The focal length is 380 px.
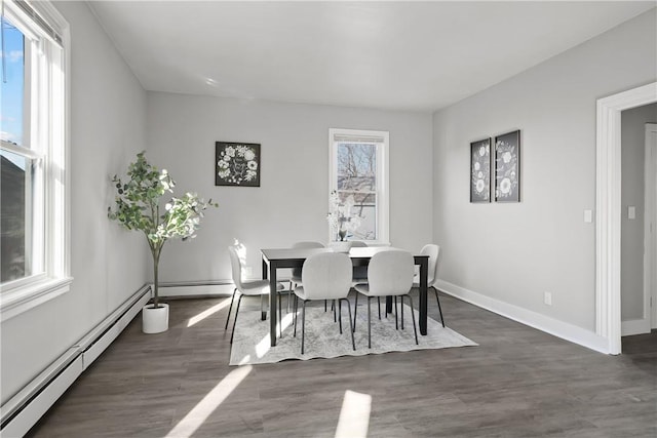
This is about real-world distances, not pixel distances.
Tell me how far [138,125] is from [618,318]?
5.52 m

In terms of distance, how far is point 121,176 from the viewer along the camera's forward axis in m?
3.94

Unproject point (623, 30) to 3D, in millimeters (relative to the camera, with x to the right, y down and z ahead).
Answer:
(2508, -1605, 3201)

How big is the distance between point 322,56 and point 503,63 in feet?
6.46

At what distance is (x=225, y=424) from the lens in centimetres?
216

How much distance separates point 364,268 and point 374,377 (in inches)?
71.6

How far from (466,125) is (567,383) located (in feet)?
12.0

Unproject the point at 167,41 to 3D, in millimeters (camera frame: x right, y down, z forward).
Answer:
(-1550, -1714, 3635)

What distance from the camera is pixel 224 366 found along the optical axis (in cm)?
297

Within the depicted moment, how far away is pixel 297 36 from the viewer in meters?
3.48

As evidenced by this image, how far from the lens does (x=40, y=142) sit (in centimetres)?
239

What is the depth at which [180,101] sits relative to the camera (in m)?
5.29

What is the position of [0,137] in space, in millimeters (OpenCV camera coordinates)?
(-1742, -431, 2000)

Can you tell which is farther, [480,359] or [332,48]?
[332,48]

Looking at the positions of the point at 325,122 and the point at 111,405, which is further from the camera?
the point at 325,122

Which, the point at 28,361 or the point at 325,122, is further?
the point at 325,122

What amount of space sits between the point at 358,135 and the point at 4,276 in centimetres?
477

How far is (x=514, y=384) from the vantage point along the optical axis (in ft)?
8.79

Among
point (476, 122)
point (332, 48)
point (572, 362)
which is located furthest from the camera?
point (476, 122)

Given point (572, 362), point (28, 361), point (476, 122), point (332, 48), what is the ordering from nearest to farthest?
point (28, 361), point (572, 362), point (332, 48), point (476, 122)

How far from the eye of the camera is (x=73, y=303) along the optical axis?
2680mm

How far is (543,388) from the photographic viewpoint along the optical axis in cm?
262

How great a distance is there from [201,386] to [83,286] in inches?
47.6
